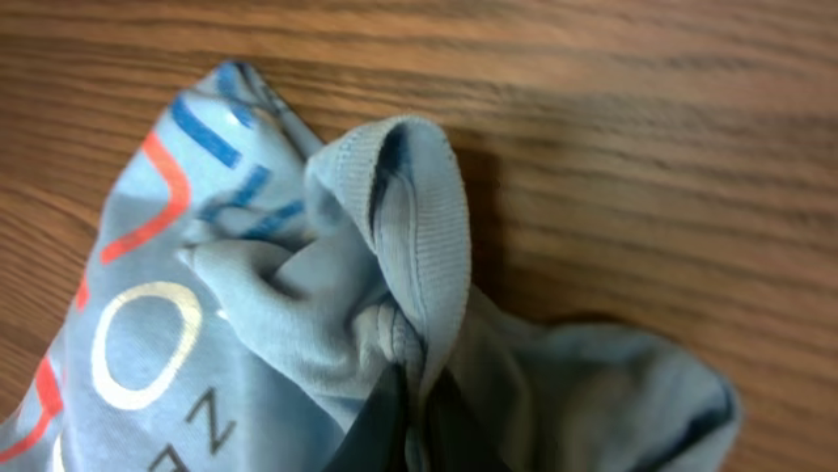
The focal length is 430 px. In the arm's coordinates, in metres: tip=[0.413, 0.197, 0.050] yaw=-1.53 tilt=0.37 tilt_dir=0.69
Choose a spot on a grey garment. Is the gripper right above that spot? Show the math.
Grey garment: at (307, 262)
Where the gripper would land: (452, 312)
Error right in the image ≈ -0.034 m
Error up in the image ≈ 0.024 m
Image right, in the arm's axes = (cos(yaw), sin(yaw)) = (cos(-1.53), sin(-1.53)) = (0.041, -0.999)
Image up, in the arm's axes = (-sin(yaw), cos(yaw)) = (0.999, 0.041)
Move = error right · image right + error up · image up = -0.034 · (0.041, -0.999) + 0.024 · (0.999, 0.041) = (0.023, 0.035) m
Target = tip + move = (0.413, 0.197) + (0.023, 0.035) = (0.436, 0.232) m
Distance to move = √(0.023² + 0.035²) = 0.042 m
Lined up (within 0.02 m)? 0.042 ≥ 0.02, so no
